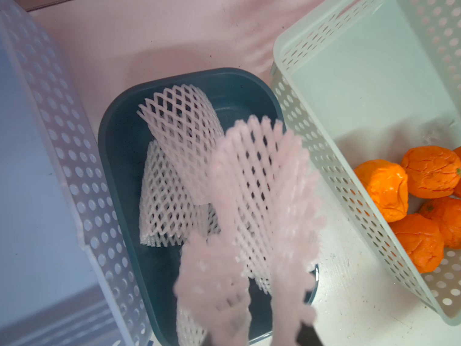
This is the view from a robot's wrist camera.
1. In the camera's view, which direction should the gripper travel to get farther from the small orange seen at (382, 176), right or left? Format: JSON
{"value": "left"}
2. If the frame stays fixed, which way must the picture move to put the small orange seen at (382, 176) in the centre, right or left? Format: JSON
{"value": "left"}
